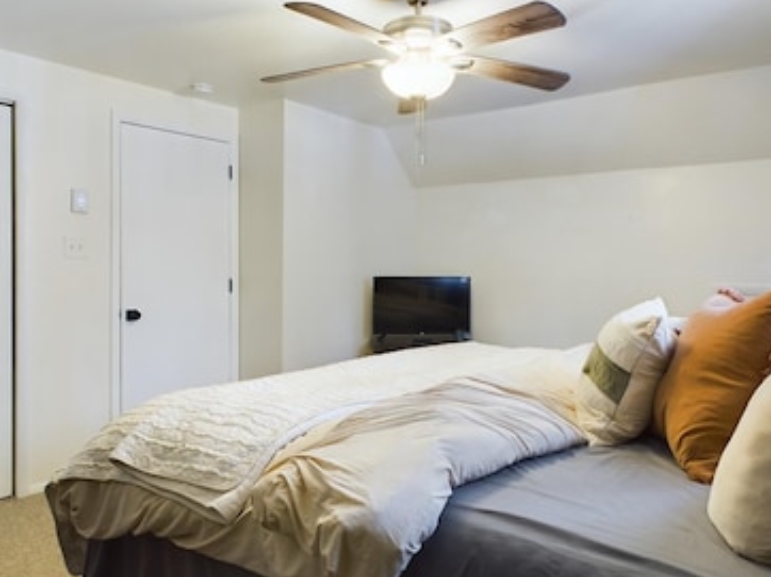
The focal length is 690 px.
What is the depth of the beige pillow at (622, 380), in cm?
182.1
